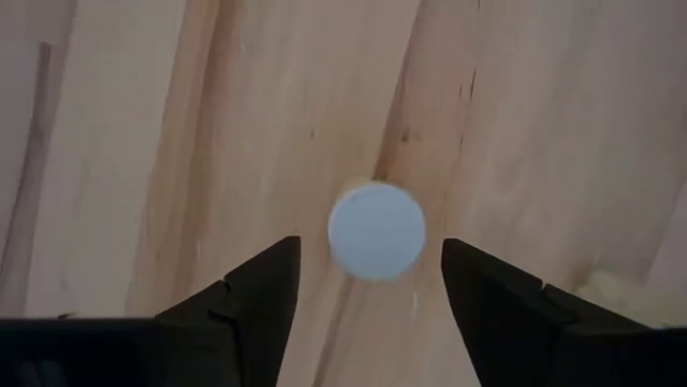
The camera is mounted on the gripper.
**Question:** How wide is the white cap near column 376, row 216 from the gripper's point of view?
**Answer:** 3.0 cm

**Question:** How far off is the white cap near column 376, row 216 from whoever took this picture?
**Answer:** 10.5 cm

